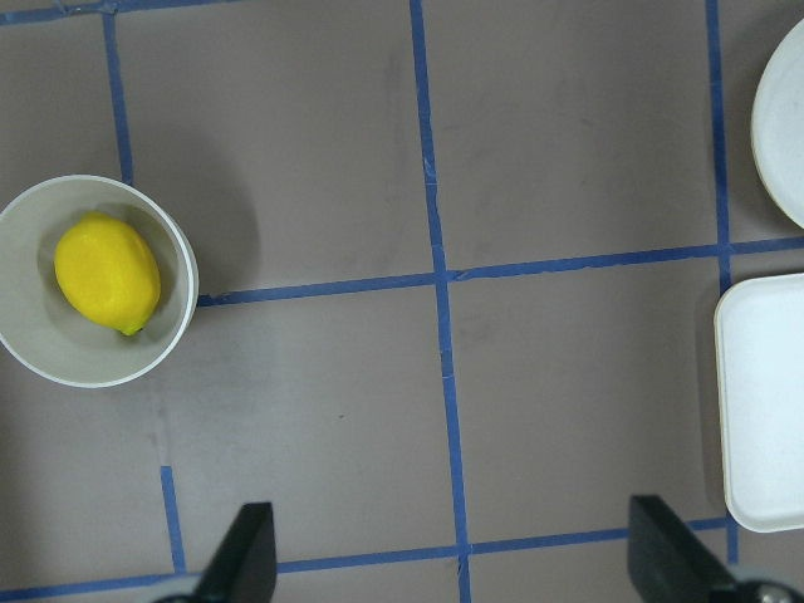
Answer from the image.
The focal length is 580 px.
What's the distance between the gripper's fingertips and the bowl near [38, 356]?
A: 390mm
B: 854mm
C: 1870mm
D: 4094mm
A
